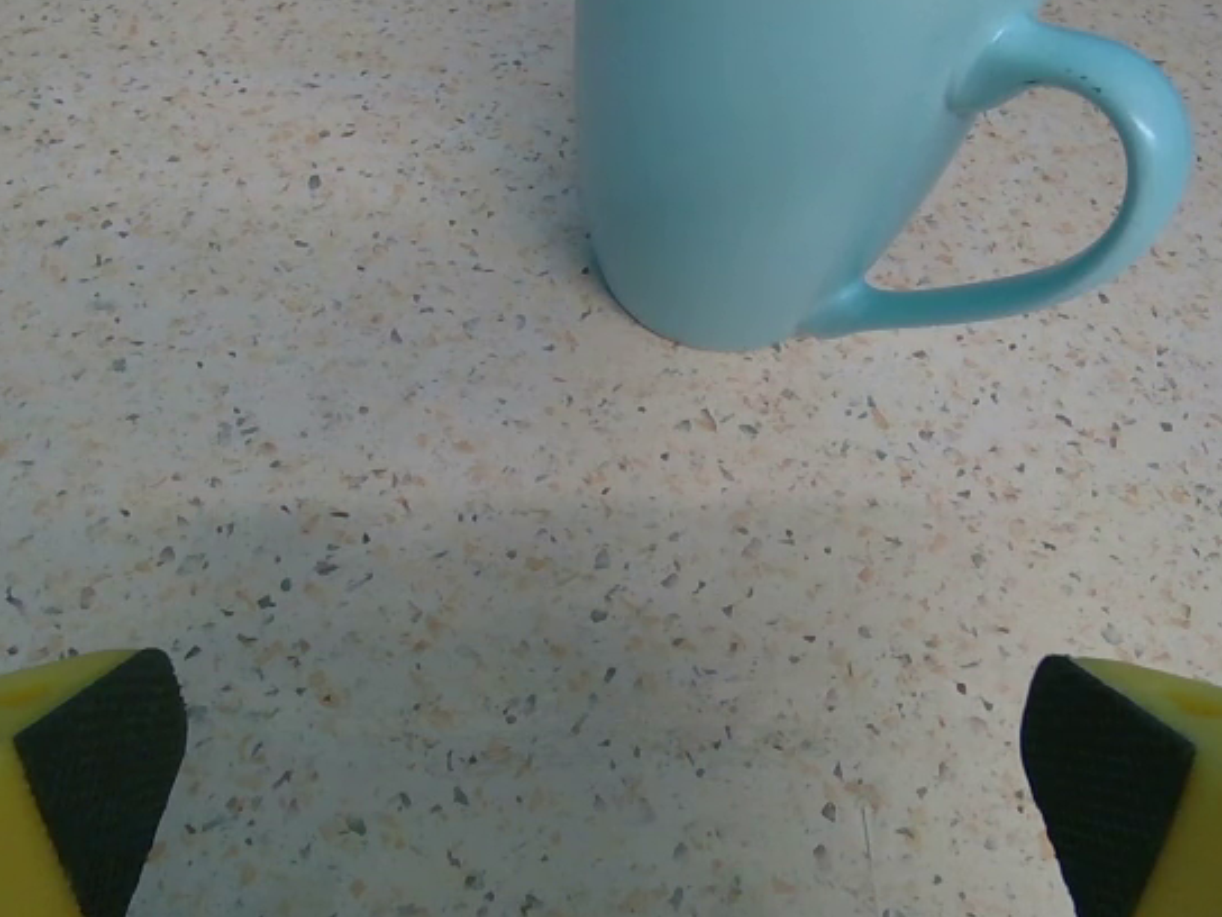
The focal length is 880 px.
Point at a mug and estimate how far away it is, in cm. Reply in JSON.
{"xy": [805, 12], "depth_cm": 12.4}
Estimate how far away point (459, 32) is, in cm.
27.6
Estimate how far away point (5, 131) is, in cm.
23.1
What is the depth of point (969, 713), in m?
0.162
